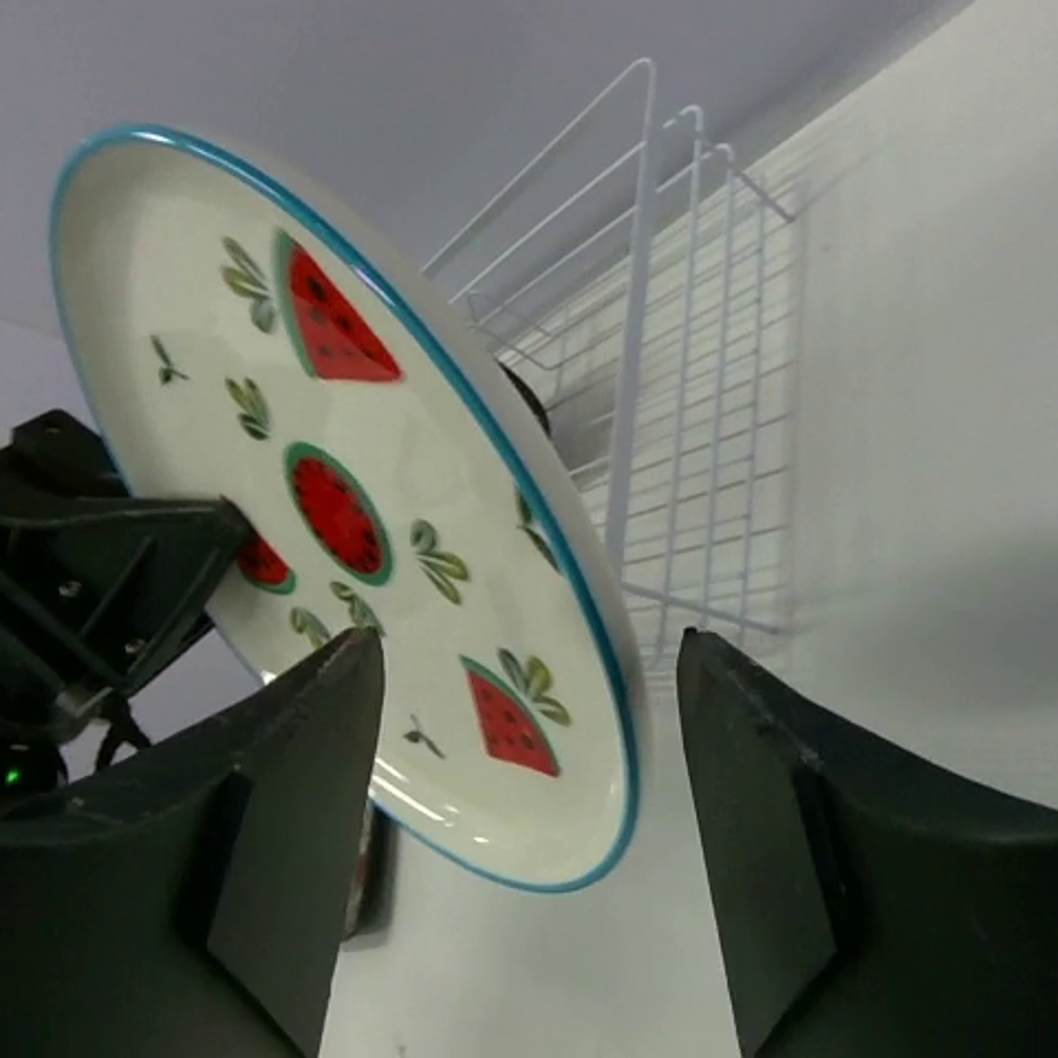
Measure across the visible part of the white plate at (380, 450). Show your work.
True size ≈ 18.6 cm
Edge pixels: (131, 126), (595, 879)
Size in pixels = √((595 - 131)² + (879 - 126)²) = 884 px
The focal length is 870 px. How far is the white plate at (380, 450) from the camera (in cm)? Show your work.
Depth = focal length × true size / size in pixels = 870 × 18.6 / 884 = 18.3 cm
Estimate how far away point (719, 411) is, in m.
0.477
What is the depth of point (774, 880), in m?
0.097
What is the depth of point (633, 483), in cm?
54.3
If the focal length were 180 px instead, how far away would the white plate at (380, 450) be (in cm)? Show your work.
Depth = focal length × true size / size in pixels = 180 × 18.6 / 884 = 3.8 cm
